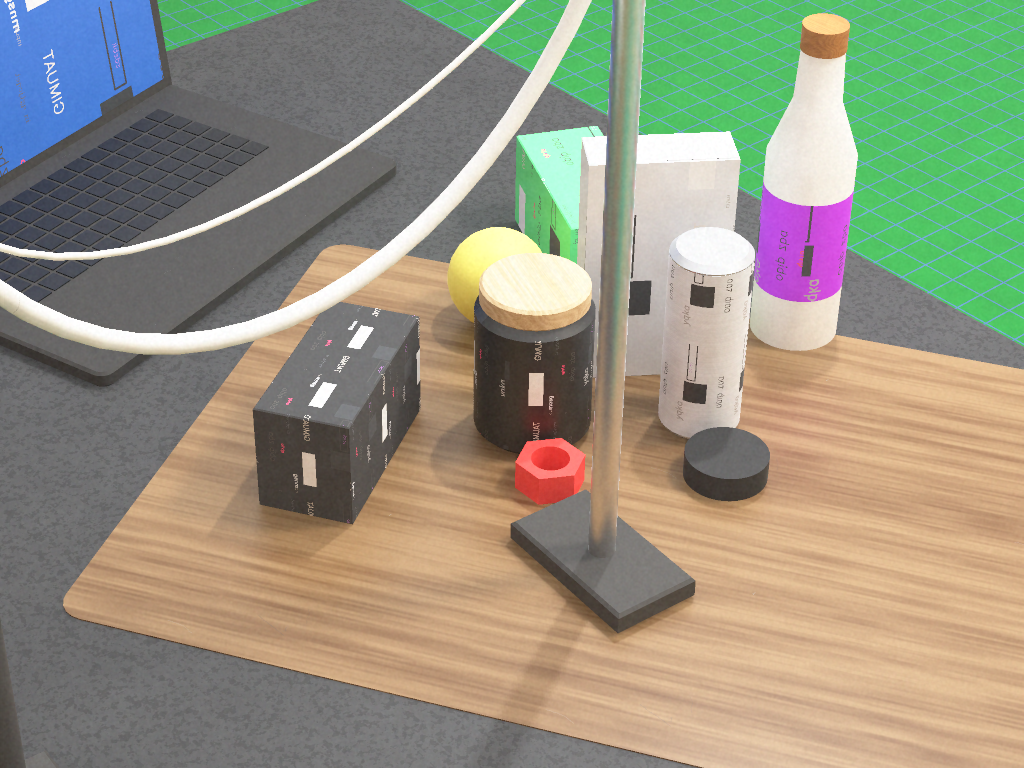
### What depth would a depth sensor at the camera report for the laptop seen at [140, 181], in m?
1.59 metres

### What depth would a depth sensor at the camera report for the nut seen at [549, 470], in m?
1.30 metres

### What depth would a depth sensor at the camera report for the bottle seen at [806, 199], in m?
1.37 metres

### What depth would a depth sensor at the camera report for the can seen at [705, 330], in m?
1.30 metres

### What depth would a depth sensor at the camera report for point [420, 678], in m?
1.18 metres

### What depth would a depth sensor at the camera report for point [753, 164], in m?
3.26 metres

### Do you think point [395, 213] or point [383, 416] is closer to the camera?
Point [383, 416]

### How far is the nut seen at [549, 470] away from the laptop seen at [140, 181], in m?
0.47 metres

